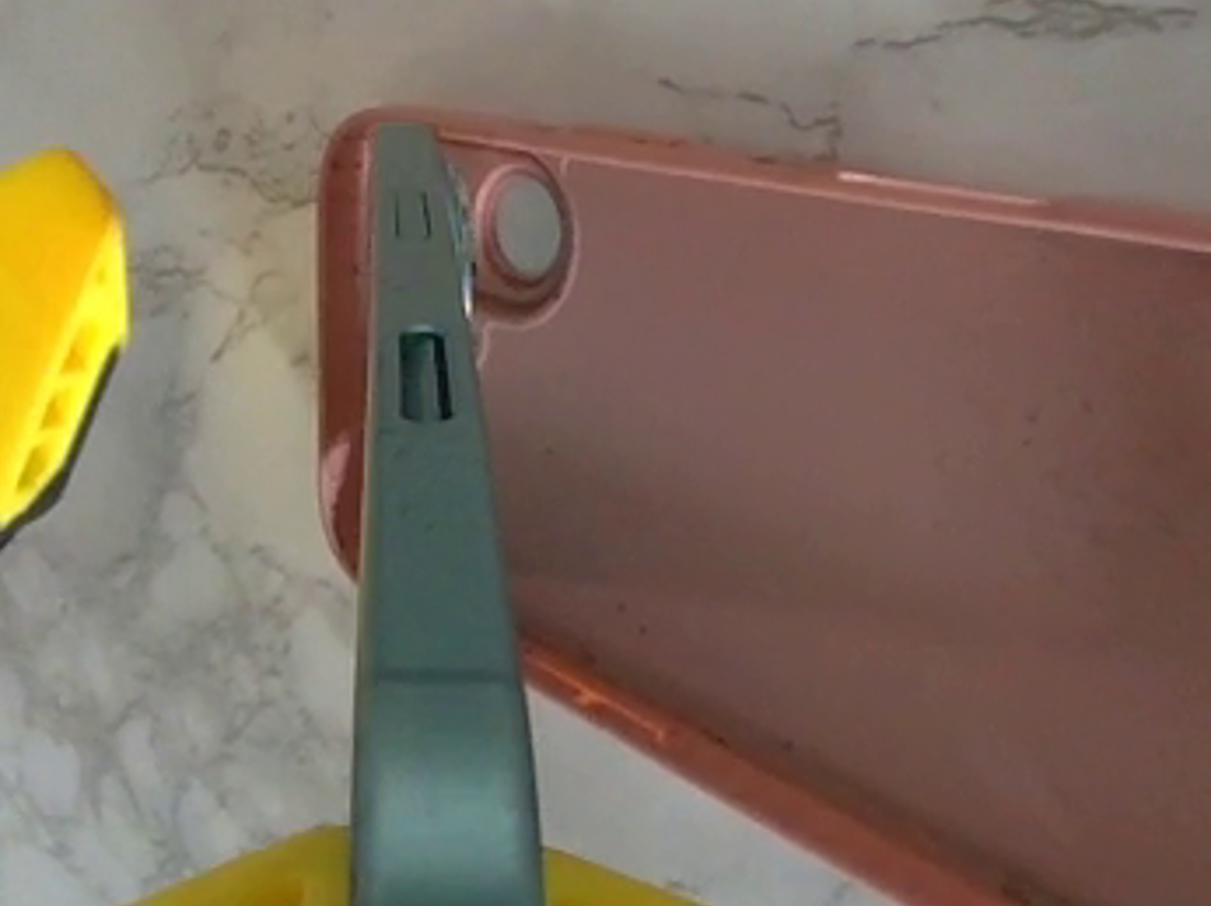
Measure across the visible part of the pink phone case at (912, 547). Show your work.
Physical size: about 7.3 cm
Edges: (865, 874), (964, 192)
Size in pixels = sqrt((964 - 865)^2 + (874 - 192)^2) = 689 px
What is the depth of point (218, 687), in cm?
27.4
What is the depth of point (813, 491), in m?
0.153
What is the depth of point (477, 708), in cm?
6.6
